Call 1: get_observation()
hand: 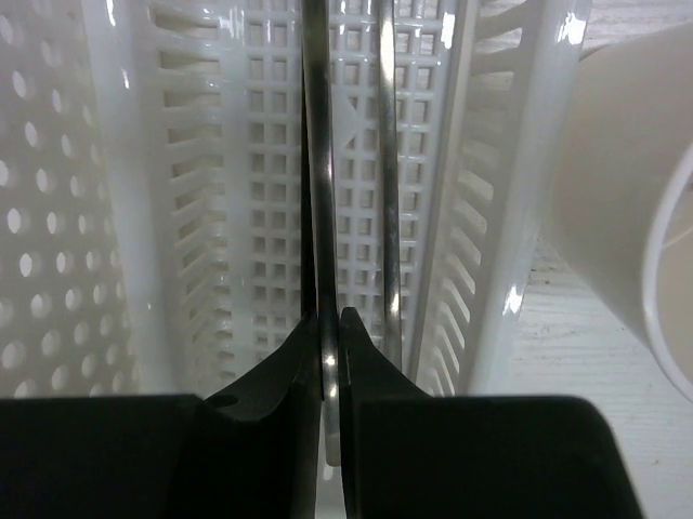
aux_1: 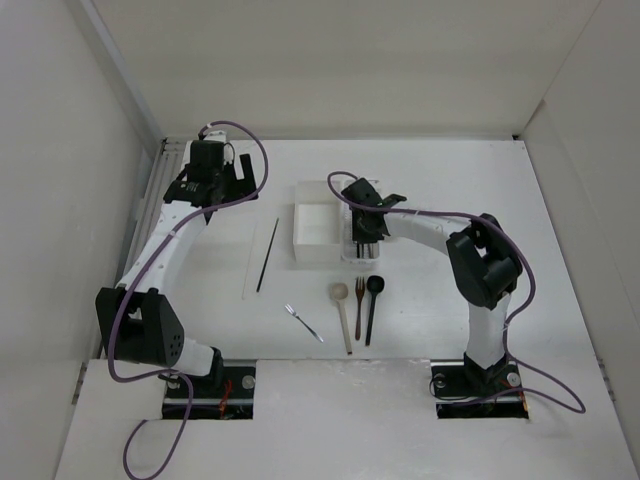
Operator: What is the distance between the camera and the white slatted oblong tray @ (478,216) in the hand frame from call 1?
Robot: approximately 12.1cm
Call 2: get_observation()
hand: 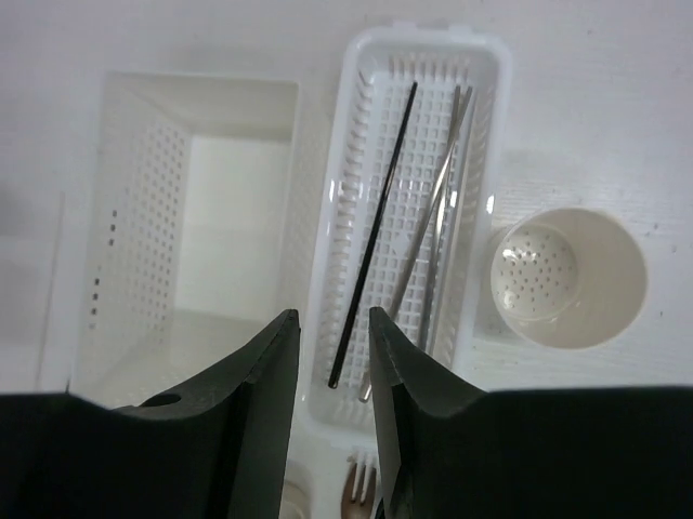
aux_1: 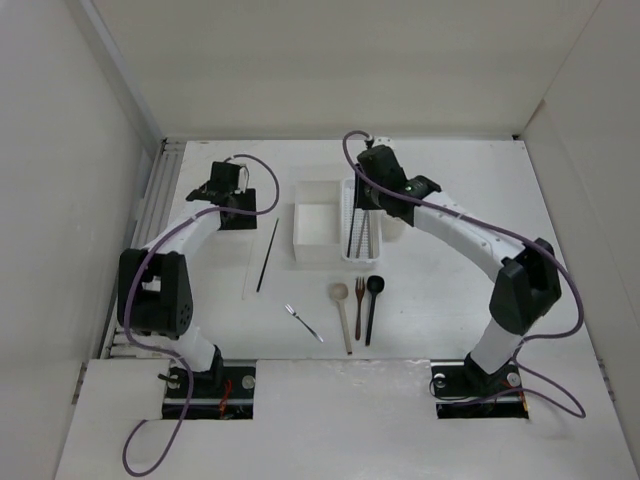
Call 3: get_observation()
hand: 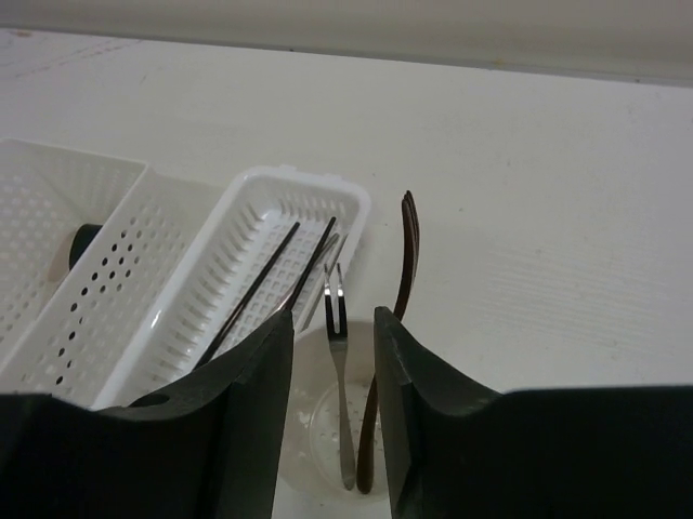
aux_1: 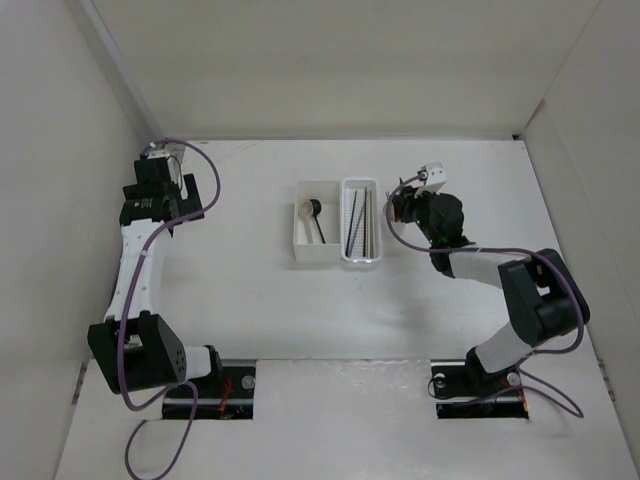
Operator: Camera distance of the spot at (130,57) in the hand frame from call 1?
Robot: approximately 9.8cm
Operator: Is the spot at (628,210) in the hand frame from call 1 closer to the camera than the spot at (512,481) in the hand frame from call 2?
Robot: no
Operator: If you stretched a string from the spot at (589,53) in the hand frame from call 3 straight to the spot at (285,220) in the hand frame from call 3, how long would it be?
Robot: approximately 31.7cm
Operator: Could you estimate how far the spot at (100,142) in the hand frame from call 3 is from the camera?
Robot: approximately 41.4cm
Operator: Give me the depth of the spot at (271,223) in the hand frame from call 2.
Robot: approximately 32.6cm
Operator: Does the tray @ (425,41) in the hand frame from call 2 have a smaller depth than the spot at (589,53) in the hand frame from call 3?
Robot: yes
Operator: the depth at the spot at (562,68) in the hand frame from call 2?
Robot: approximately 28.9cm
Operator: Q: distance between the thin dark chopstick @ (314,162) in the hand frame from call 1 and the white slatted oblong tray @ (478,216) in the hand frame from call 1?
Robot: approximately 5.0cm
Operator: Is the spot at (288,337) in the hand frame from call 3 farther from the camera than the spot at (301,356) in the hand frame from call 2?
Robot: no
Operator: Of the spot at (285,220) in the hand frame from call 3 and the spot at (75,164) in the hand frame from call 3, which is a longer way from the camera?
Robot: the spot at (285,220) in the hand frame from call 3
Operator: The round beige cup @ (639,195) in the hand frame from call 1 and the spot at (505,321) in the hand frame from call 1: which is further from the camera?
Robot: the spot at (505,321) in the hand frame from call 1
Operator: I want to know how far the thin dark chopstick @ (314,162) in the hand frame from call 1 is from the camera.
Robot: approximately 12.8cm
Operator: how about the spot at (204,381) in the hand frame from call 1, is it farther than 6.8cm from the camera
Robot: yes
